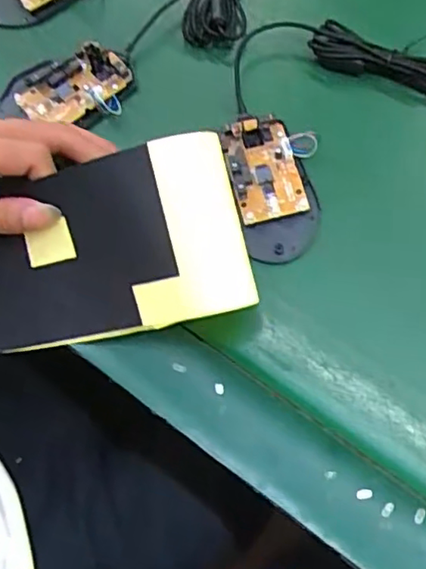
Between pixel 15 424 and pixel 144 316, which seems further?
pixel 15 424

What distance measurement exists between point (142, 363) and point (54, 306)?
68mm

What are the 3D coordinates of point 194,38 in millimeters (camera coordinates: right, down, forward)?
(-13, -187, 467)

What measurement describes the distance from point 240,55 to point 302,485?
30.9cm

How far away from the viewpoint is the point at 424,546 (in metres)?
0.317

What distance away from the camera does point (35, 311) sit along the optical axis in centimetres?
39.3

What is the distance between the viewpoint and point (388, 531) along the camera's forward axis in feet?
1.059

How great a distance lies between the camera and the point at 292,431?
350 mm

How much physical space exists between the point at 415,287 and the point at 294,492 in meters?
0.330

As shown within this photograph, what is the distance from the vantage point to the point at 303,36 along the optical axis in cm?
44.8

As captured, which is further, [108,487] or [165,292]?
[108,487]

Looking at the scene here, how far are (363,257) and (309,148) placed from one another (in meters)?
0.219

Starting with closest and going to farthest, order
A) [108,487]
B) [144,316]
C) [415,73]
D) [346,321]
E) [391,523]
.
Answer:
[391,523]
[144,316]
[415,73]
[108,487]
[346,321]

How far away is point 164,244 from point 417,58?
0.774ft

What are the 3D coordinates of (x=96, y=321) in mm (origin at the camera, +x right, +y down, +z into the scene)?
(-72, 23, 379)

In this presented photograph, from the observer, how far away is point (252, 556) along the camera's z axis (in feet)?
1.664

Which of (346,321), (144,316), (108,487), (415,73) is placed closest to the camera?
(144,316)

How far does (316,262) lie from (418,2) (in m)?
0.255

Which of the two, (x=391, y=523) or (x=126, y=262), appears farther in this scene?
(x=126, y=262)

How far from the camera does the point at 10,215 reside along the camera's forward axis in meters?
0.369

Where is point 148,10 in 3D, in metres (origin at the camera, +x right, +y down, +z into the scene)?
(-0.051, -0.218, 0.493)

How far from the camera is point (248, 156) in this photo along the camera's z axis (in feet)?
1.352

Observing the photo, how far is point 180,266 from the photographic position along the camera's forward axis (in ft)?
1.120
